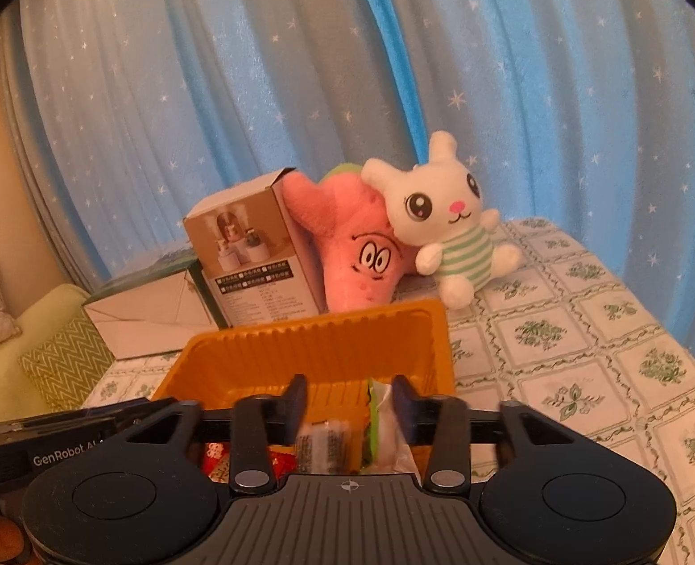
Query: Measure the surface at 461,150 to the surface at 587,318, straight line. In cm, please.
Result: I'd say 33.3 centimeters.
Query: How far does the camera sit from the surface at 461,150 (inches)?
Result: I'd say 19.3 inches.
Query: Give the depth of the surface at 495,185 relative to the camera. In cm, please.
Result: It's 50.3 centimeters away.
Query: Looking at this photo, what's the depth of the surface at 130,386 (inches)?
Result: That's 16.4 inches.
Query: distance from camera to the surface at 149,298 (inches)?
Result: 16.7 inches.
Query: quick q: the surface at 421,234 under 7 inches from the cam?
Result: no
